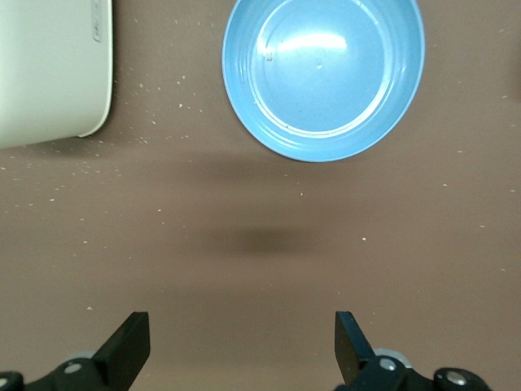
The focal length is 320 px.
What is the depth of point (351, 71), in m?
0.329
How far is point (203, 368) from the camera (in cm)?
46.2
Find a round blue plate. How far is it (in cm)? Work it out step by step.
Location: (322, 73)
Edge pixels: (225, 81), (419, 81)
Size in pixels = 419 - 225 = 194 px
Actual size ~ 19.4 cm
Distance from the camera = focal length * actual size / size in pixels = 320 * 19.4 / 194 = 32.0 cm
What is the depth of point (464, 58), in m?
0.331
